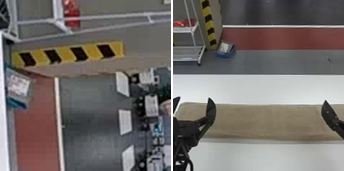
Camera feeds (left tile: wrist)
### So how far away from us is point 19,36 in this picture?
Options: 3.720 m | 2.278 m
2.278 m

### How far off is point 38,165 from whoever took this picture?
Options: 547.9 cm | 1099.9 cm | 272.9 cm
272.9 cm

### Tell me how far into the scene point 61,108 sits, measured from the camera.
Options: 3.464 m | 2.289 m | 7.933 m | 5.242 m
3.464 m

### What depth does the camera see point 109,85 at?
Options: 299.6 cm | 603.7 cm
603.7 cm

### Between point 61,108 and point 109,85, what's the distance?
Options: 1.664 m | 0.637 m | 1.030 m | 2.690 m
2.690 m

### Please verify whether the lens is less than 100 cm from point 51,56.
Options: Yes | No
No

